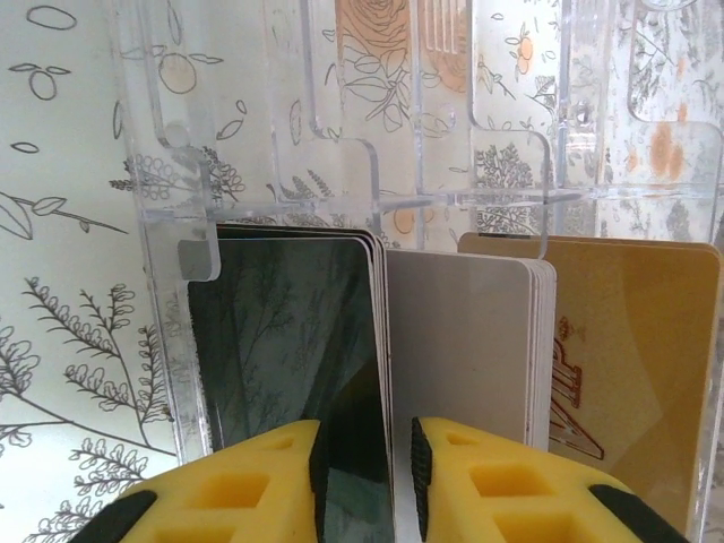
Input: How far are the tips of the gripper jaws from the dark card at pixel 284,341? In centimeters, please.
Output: 2.8 cm from the fingertips.
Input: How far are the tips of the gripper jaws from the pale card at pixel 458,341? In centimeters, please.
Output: 2.8 cm from the fingertips.
